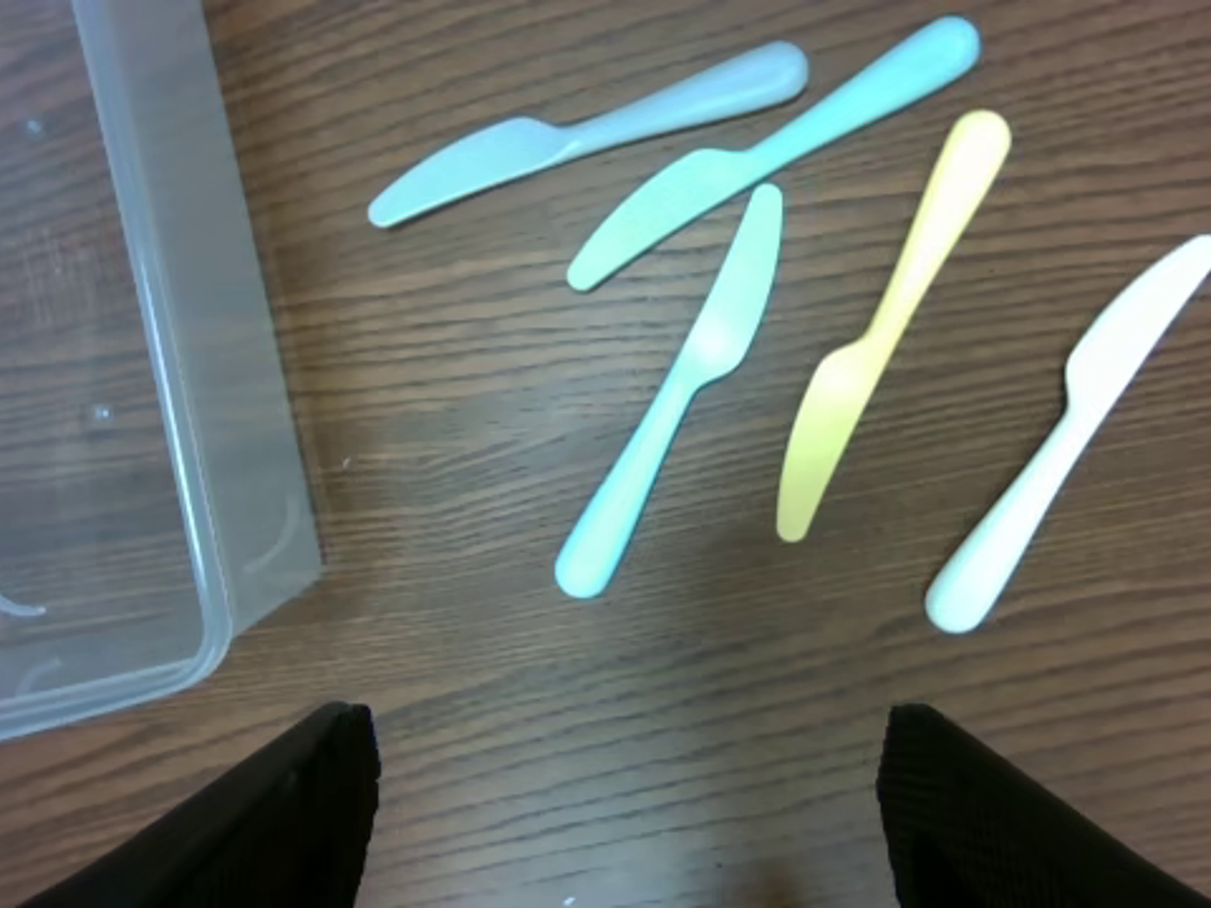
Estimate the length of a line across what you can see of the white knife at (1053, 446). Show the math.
Physical size ≈ 16.9 cm
Opposite edges: (937, 623), (1189, 240)
Size in the image = √((1189 - 937)² + (623 - 240)²) = 458 px
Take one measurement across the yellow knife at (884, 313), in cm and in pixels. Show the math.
Physical size ≈ 16.8 cm
Opposite edges: (777, 515), (991, 112)
Size in the image = √((991 - 777)² + (515 - 112)²) = 456 px
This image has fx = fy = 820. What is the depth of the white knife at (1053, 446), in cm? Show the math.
Depth = focal length · physical size / size in the image = 820 · 16.9 / 458 = 30.3 cm
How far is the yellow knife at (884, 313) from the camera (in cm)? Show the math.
Depth = focal length · physical size / size in the image = 820 · 16.8 / 456 = 30.2 cm
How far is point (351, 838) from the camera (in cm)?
9.1
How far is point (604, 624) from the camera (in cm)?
32.5
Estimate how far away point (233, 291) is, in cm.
29.7
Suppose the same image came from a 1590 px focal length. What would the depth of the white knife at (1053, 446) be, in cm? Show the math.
Depth = focal length · physical size / size in the image = 1590 · 16.9 / 458 = 58.7 cm
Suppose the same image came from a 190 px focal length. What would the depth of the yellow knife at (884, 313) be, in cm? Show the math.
Depth = focal length · physical size / size in the image = 190 · 16.8 / 456 = 7.0 cm
